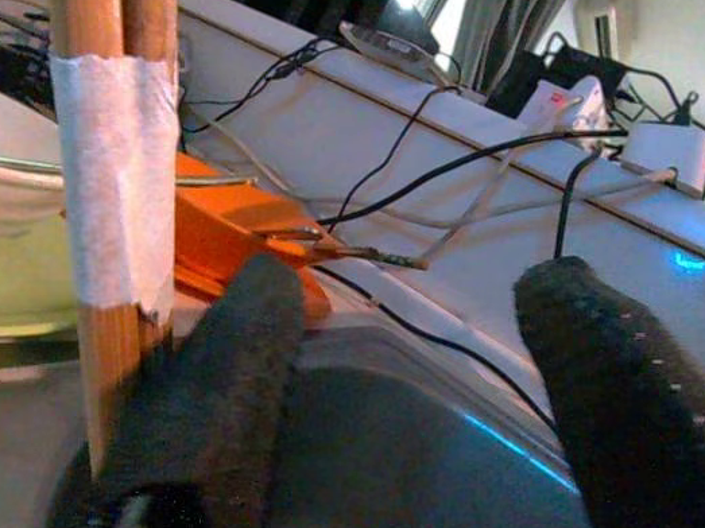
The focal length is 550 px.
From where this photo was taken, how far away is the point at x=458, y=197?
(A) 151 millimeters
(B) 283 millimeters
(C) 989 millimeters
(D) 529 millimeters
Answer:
D
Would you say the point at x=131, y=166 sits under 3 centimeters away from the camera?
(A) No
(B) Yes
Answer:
A
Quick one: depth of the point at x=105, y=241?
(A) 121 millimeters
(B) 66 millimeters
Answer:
B
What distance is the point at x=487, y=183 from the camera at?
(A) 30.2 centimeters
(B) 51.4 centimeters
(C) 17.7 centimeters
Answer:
B
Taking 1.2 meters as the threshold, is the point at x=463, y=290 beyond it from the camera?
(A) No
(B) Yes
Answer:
A
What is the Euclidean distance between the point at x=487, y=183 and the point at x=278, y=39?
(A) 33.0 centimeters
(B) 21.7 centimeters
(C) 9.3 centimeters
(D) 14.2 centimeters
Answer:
A
